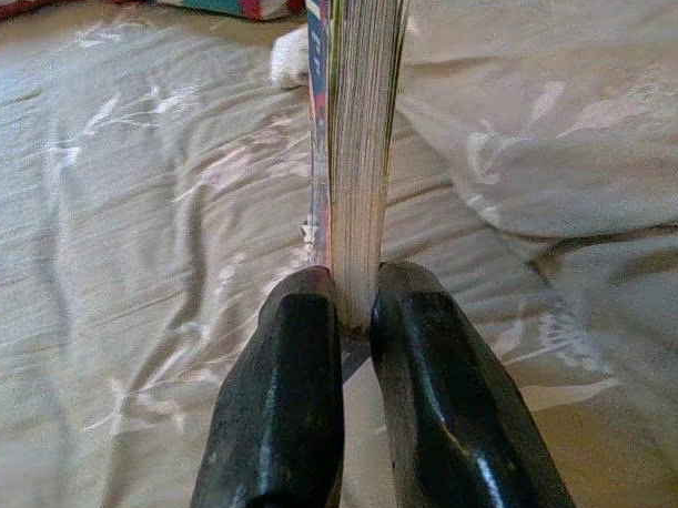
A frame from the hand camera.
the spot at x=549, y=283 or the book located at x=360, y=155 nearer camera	The book located at x=360, y=155
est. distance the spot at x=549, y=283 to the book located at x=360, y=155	11 in
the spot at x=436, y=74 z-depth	15 in
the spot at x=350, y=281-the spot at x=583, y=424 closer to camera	The spot at x=350, y=281
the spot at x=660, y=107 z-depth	11 in
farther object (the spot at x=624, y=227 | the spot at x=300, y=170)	The spot at x=300, y=170
